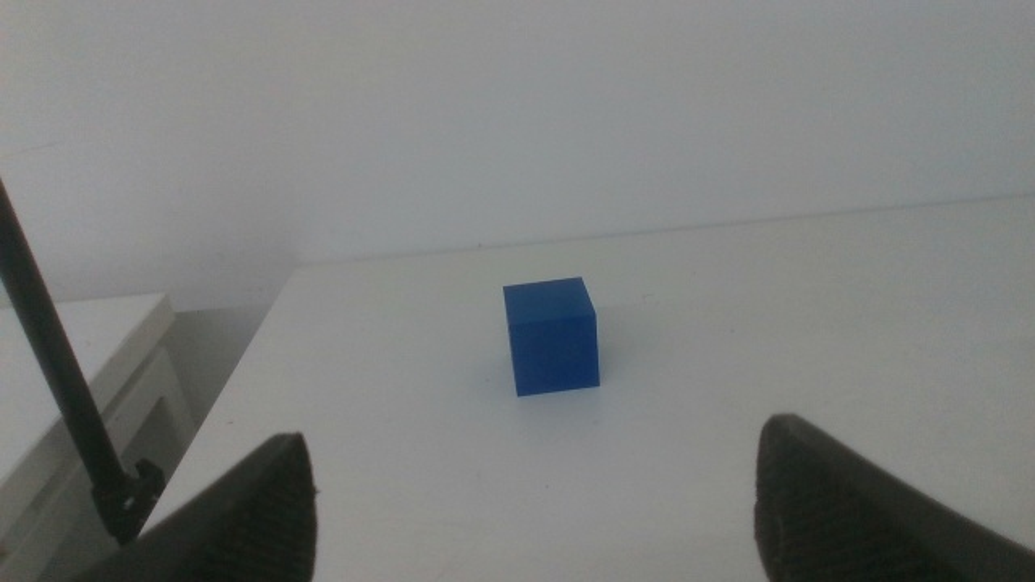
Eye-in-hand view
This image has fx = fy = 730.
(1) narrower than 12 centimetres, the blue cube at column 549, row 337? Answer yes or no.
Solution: Yes.
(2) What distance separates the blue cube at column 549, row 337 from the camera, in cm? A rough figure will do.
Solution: It's about 42 centimetres away.
